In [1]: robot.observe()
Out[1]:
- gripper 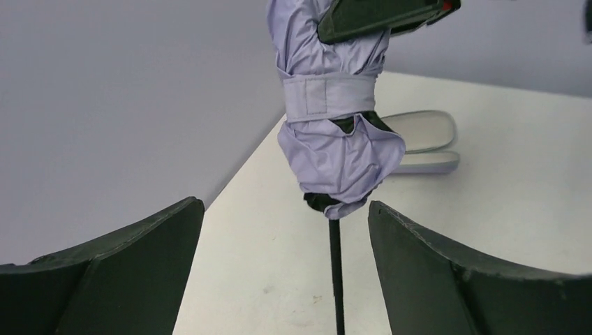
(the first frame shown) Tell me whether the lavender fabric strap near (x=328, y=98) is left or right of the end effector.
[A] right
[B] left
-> A
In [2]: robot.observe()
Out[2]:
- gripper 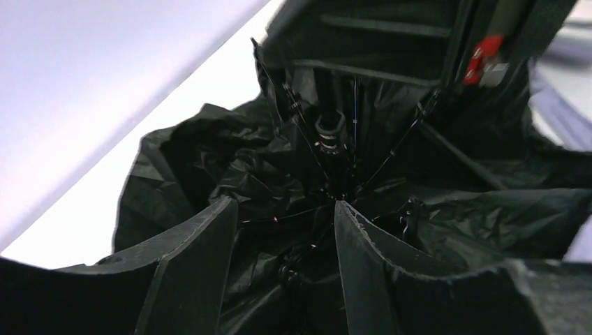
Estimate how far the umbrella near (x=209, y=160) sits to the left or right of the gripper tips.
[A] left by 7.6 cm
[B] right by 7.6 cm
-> A
